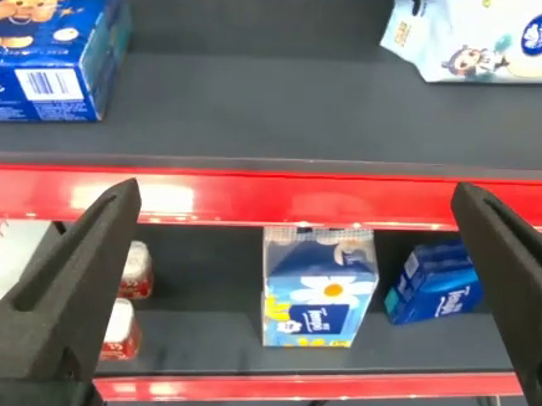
### Please verify whether the lens is less than 20 cm from the point at column 73, row 198. Format: JSON
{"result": false}

### Depth estimate for the point at column 323, row 209, please. (in centimetres) Format: JSON
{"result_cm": 29.4}

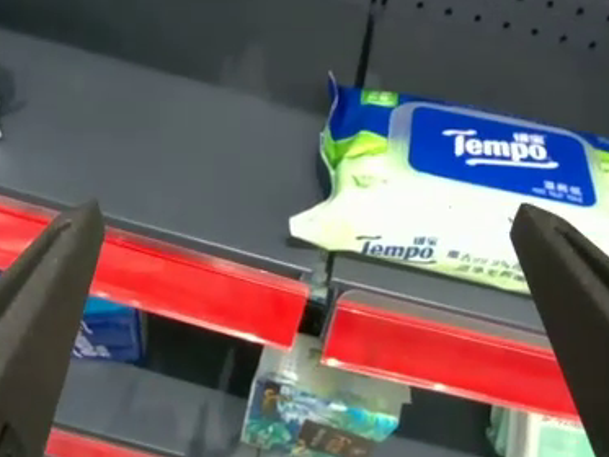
### Please verify whether the lens is less than 13 cm from the point at column 453, row 323. Format: JSON
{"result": false}

### Depth estimate for the point at column 426, row 353, please. (in centimetres) Format: JSON
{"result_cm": 30.1}

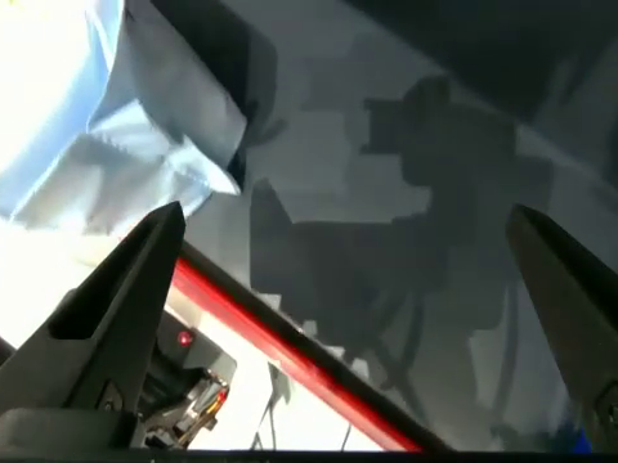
### Please verify whether the lens is less than 40 cm from the point at column 495, row 112. Format: JSON
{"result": true}

### Depth estimate for the point at column 234, row 392, please. (in centimetres) Format: JSON
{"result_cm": 86.4}

